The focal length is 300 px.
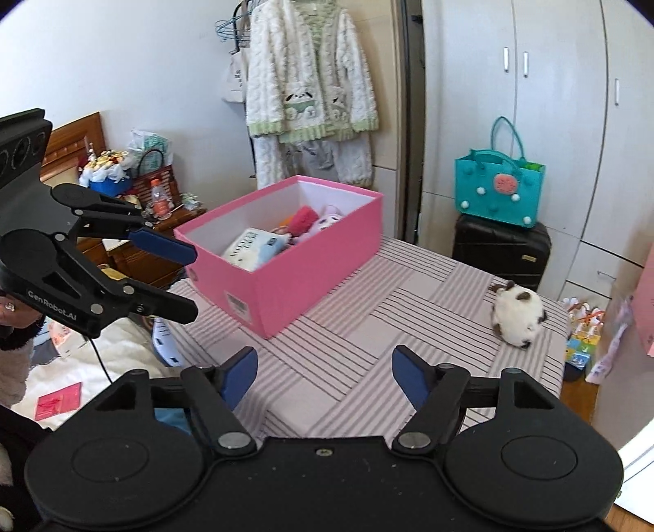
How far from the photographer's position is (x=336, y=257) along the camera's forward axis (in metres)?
0.443

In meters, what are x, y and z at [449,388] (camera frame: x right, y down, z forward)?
(0.037, 0.030, 0.080)

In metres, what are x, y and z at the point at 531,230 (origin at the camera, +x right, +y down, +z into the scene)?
(0.709, -0.188, 0.855)

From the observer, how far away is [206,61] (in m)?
1.159

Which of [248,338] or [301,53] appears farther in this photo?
[301,53]

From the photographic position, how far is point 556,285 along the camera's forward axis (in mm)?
1000

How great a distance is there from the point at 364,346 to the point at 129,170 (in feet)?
4.124

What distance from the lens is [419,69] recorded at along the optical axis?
107.9 cm

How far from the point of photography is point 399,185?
1.391m

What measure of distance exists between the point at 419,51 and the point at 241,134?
41.04 inches

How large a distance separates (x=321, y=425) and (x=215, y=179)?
1.565 meters

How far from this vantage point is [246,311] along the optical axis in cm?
37.7

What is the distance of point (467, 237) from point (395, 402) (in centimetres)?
81.1

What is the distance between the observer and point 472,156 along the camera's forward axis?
0.902 m

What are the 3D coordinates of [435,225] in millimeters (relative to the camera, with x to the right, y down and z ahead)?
(483, -259, 1246)

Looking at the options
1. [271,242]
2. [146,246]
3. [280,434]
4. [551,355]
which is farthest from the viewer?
[271,242]

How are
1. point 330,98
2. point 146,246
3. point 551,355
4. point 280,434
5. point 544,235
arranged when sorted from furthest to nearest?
point 330,98
point 544,235
point 551,355
point 280,434
point 146,246

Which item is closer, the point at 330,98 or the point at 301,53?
the point at 301,53

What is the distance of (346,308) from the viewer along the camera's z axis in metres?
0.436

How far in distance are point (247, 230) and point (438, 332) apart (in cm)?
36.9

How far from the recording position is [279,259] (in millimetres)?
349

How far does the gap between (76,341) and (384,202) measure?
4.733 feet

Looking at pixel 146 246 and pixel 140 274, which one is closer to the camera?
pixel 146 246
